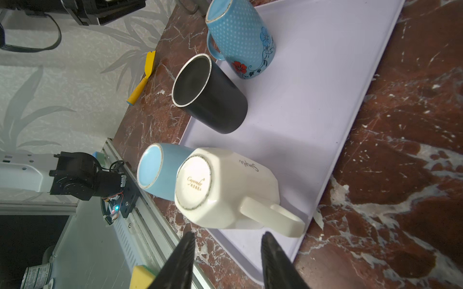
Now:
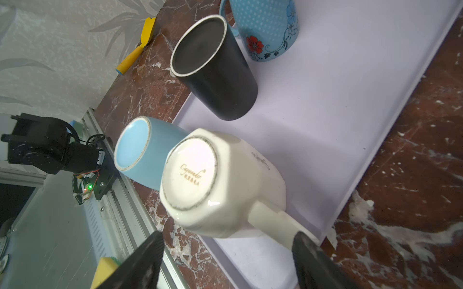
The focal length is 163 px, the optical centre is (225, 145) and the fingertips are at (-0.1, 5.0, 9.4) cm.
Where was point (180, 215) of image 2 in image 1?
[190, 214]
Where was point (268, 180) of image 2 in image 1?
[256, 179]
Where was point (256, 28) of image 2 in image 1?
[238, 55]
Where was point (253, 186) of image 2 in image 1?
[241, 186]
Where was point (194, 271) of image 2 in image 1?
[212, 266]
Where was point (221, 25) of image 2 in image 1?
[206, 62]
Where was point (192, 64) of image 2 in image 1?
[188, 96]
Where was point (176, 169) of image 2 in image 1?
[184, 181]
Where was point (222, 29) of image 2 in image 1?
[208, 65]
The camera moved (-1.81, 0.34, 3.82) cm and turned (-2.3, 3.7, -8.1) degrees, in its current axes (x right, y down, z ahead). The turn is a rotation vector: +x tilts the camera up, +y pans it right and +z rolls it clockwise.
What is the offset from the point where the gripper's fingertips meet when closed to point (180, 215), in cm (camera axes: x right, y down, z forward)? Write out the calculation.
Same point in image 1: (190, 214)
Lens distortion: small, but non-square pixels can throw off triangulation
Estimated depth: about 10.0 cm
Right of the camera: about -2.8 cm
Down from the camera: about 4.0 cm
From the fingertips = (right, down, depth) - fingertips = (-2.8, 4.0, 10.0) - (-0.1, 5.0, 9.4) = (-2.7, -1.0, 0.6) cm
Is that point where the fingertips would close? maybe
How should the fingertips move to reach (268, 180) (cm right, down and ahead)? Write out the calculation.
Same point in image 1: (256, 179)
Lens distortion: small
Corrected for the turn = (256, 179) rotated by (2.3, -3.7, 8.1) degrees = (241, 175)
Parallax in x = 241 - 268 = -27 px
Pixels from centre = 241 - 225 = 16 px
Depth = (focal length * move right - pixels from centre * move ahead) / parallax = (163 * (-1.81) - 16 * 3.82) / (-27) = (-295.03 - 61.12) / (-27) = -356.15 / (-27) = 13.2 cm
Right of the camera: about 3.5 cm
Down from the camera: about 2.6 cm
From the fingertips = (right, down, depth) - fingertips = (3.5, 2.6, 13.2) - (-0.1, 5.0, 9.4) = (3.6, -2.4, 3.8) cm
Is that point where the fingertips would close? no
